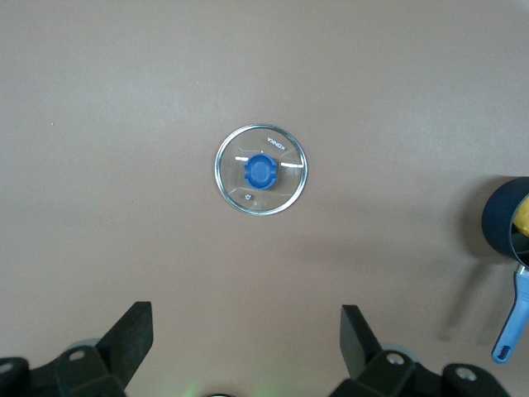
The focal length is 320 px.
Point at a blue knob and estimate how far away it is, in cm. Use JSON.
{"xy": [259, 167], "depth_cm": 54.9}
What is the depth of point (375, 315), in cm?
65.3
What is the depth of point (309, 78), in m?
0.581
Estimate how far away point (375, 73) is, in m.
0.579
